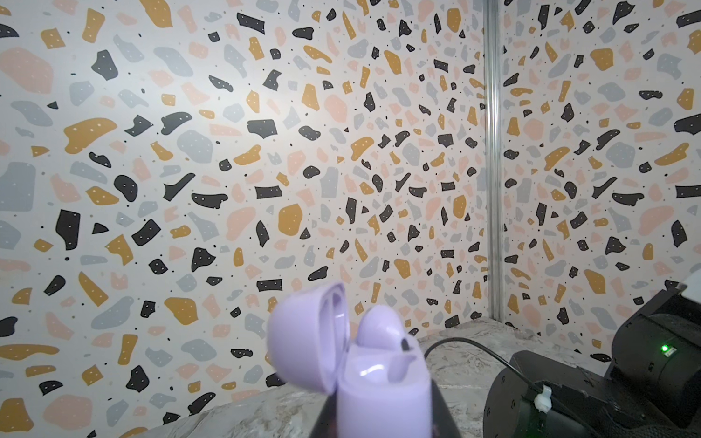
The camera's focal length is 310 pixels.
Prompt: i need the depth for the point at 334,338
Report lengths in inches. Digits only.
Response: 3.2

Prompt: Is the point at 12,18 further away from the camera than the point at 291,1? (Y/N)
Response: N

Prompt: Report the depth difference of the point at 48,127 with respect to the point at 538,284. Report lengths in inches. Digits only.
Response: -12.4

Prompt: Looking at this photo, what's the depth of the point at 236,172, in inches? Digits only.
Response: 25.6

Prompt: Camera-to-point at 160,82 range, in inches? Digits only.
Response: 23.0

